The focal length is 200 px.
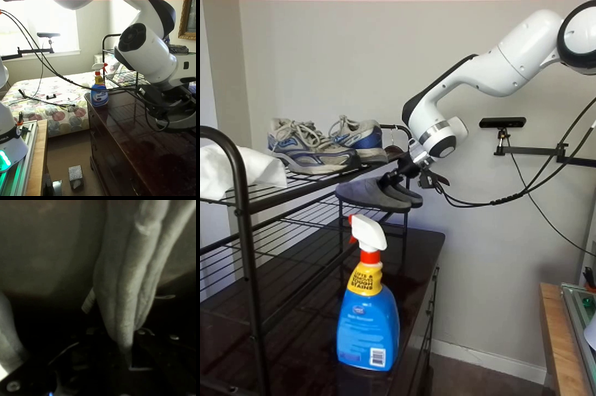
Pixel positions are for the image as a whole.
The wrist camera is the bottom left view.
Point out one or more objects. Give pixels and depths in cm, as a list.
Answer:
- slippers (129,271): 9.7 cm

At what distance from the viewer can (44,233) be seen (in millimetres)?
97

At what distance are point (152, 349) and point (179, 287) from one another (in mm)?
53

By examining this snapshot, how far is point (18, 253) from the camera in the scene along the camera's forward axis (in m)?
0.103

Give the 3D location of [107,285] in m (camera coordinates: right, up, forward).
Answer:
(0.005, 0.006, 0.105)

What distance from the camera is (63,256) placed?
10.8cm

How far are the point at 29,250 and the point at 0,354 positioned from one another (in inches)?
2.38

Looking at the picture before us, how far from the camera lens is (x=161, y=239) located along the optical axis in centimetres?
9.4

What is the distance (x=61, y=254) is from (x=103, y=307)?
0.037 meters

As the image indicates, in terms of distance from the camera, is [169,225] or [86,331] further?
[86,331]

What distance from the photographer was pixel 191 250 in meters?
0.118

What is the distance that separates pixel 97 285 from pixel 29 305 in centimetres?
5.0

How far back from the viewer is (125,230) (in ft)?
0.293

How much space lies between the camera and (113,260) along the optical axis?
0.098 meters

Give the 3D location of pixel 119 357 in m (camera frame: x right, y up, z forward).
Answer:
(0.010, -0.028, 0.096)

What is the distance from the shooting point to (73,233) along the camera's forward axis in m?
0.099
